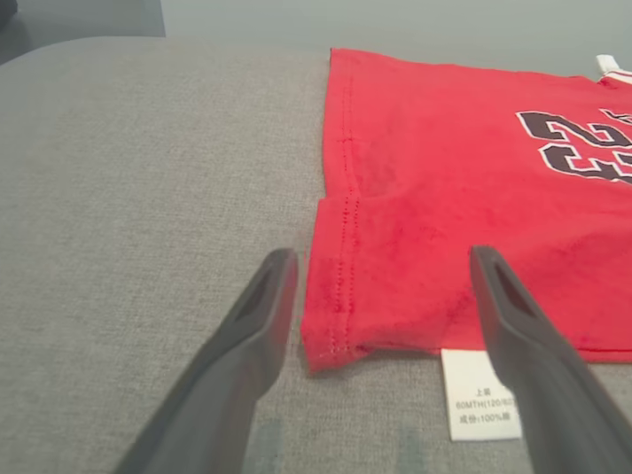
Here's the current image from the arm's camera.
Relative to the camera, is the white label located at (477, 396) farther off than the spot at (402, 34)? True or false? false
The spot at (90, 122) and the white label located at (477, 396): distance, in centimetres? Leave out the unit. 26.6
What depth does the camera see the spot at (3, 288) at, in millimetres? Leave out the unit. 191
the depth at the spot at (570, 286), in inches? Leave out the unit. 7.0
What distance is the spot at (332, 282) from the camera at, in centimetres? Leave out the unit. 16.9
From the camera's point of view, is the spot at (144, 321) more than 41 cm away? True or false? false
